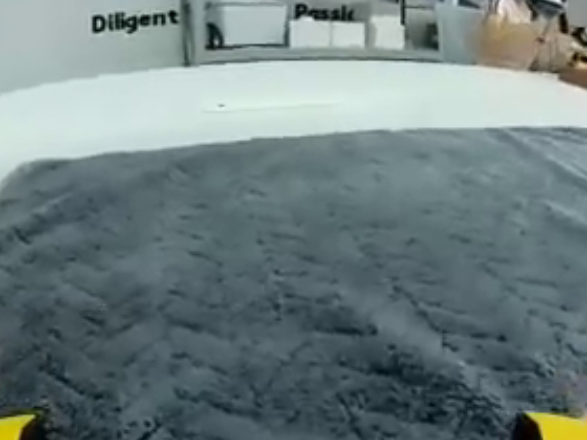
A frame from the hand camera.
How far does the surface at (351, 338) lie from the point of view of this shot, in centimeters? It's about 15.0 centimeters away.
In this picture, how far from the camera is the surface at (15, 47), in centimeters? About 215.3 centimeters.
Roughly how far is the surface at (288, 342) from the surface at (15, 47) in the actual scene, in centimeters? Just about 283.1 centimeters.
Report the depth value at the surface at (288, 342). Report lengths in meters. Somewhere near 0.149 meters.
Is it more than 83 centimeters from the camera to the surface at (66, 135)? no
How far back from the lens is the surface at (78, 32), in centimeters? Looks like 228.5 centimeters.
